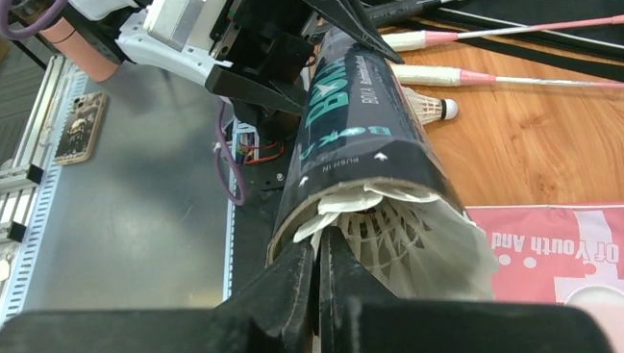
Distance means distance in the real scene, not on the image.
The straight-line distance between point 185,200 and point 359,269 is 55.5 cm.
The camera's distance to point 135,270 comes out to 58.5 cm.
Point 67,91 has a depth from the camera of 82.9 cm.
